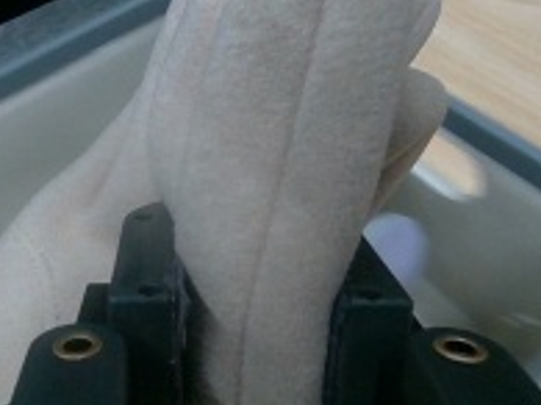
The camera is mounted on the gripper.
What's the range from the camera to the point at x=90, y=184?
A. 23 cm B. 12 cm C. 6 cm
Answer:
B.
Depth to the point at x=18, y=198, please.
A. 15 cm B. 25 cm
Answer:
B.
How far does the camera sit from the point at x=398, y=386?
A. 1 cm B. 8 cm C. 2 cm D. 4 cm
Answer:
B.
The point at x=90, y=184 and the point at x=467, y=167: distance?
A. 14 cm B. 7 cm
Answer:
A.
In terms of distance to the camera, which is greater: the point at x=467, y=167 or the point at x=215, y=209?
A. the point at x=215, y=209 B. the point at x=467, y=167
Answer:
B.
how far away is the point at x=101, y=37 from the camera in this shot
A. 51 cm B. 11 cm C. 24 cm
Answer:
C.
I need to know: is the point at x=90, y=54 over 13 cm from the camera?
A. Yes B. No
Answer:
A.
How far are the point at x=101, y=37 and the point at x=18, y=198 from each other?
A. 8 cm B. 11 cm
Answer:
A.
